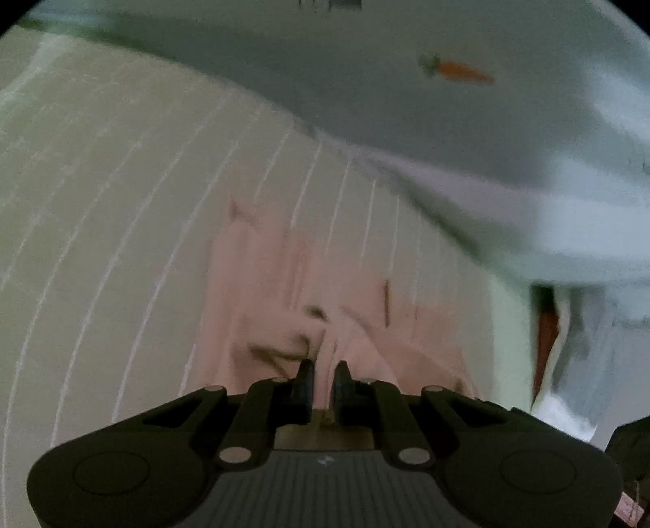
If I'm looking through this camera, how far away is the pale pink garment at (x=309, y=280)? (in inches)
roughly 9.9 in
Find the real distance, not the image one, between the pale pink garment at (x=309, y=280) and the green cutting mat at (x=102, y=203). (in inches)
roughly 7.2 in
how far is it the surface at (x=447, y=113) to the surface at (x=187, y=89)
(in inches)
roughly 10.8 in
